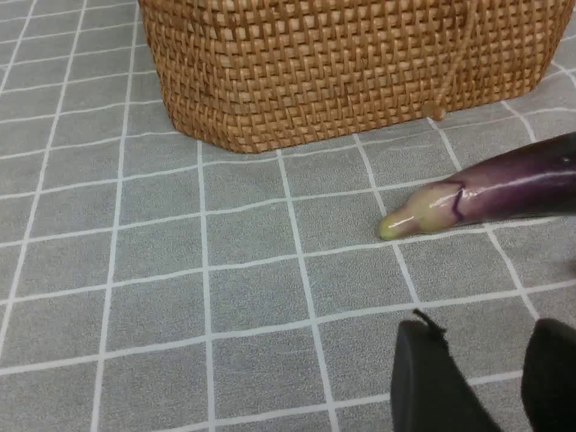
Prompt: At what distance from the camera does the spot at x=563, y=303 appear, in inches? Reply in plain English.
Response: The distance from the camera to the spot at x=563, y=303 is 9.5 in.

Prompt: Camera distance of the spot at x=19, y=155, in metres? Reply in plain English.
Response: The camera sees the spot at x=19, y=155 at a depth of 0.339 m.

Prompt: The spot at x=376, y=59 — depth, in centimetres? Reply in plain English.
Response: The spot at x=376, y=59 lies at roughly 30.1 cm from the camera.

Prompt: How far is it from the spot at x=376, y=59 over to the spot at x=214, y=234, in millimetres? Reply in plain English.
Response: The spot at x=376, y=59 and the spot at x=214, y=234 sit about 131 mm from each other.

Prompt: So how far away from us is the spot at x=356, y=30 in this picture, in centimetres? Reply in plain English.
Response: The spot at x=356, y=30 appears at a camera distance of 28.6 cm.

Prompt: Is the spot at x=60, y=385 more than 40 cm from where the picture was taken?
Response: No

